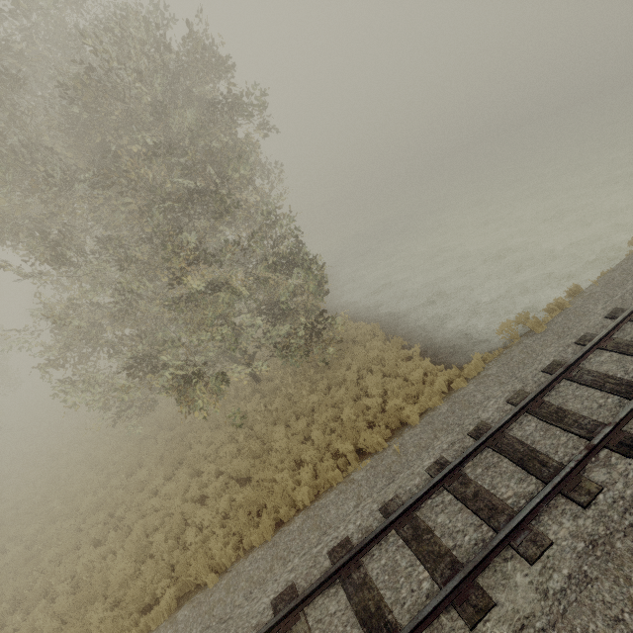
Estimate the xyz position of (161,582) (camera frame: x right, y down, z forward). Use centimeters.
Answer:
(-404, 693, 826)

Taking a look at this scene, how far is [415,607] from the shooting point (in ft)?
17.5

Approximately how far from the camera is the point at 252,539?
26.7 ft

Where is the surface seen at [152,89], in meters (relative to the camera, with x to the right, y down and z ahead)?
(-4.72, -6.54, 9.12)

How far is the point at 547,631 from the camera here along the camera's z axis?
4570mm

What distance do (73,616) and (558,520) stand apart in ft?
39.2

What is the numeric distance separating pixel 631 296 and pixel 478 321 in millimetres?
4655

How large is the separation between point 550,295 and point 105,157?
630 inches

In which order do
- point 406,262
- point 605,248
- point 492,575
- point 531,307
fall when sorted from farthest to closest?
point 406,262 > point 605,248 > point 531,307 > point 492,575

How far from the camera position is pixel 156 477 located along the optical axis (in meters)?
12.5

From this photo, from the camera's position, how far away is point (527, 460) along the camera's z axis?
21.6 feet

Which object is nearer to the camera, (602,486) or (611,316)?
(602,486)

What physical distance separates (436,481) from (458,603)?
2.08 metres

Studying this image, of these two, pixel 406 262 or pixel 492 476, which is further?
pixel 406 262

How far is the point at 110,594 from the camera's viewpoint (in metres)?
8.38

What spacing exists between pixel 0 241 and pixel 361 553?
13.4 meters

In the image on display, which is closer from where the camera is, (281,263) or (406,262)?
(281,263)

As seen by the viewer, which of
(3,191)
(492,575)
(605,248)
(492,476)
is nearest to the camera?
(492,575)

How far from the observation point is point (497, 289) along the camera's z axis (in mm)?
14977

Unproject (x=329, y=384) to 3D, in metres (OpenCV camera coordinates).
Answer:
(0.57, 2.87, 13.43)

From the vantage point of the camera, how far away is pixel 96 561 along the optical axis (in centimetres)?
1006

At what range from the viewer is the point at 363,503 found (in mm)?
7488

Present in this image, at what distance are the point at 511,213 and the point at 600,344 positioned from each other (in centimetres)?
1950
